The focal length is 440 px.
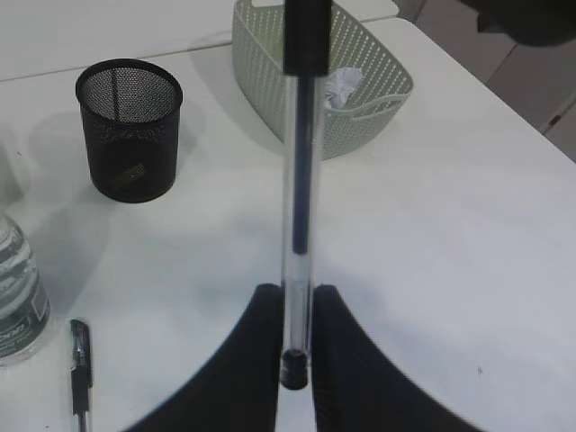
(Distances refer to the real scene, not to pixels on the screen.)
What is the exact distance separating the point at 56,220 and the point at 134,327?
12.3 cm

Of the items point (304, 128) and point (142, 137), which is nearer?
point (304, 128)

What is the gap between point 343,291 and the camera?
422 mm

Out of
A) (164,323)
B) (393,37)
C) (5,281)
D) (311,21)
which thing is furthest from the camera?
(393,37)

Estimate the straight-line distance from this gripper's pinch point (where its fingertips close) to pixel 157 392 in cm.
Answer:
25.6

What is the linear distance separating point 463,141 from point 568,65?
126.8 centimetres

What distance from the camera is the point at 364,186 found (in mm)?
514

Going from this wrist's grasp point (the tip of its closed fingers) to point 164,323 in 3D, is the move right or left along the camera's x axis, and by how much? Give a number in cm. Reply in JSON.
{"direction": "left", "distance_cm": 10.3}

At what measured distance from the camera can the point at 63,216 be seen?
1.304ft

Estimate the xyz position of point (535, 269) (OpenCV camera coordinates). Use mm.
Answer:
(277, 76, 501)

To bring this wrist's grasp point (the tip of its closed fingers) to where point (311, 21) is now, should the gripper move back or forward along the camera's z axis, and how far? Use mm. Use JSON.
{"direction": "back", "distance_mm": 36}

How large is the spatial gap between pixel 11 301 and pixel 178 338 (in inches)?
5.31

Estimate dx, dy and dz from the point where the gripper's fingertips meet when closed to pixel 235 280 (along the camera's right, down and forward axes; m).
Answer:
(-0.050, 0.040, 0.280)

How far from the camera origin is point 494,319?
446 millimetres

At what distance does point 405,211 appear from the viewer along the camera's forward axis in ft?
1.66

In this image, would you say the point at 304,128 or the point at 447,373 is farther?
the point at 447,373

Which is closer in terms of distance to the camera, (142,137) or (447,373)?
(142,137)

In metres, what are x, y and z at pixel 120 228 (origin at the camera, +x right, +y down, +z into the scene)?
(-0.153, 0.024, 0.404)

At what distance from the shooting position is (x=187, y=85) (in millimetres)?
545

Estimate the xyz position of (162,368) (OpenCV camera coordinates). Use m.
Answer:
(-0.096, 0.128, 0.341)

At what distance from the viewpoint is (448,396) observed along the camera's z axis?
385 mm

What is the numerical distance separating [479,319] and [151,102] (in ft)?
1.24

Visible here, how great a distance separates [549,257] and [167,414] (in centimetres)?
55.6

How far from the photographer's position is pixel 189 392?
71mm

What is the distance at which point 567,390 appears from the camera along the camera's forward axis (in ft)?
1.37

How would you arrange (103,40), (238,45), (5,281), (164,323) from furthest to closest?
(103,40), (238,45), (164,323), (5,281)

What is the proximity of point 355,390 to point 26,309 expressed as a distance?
0.27 meters
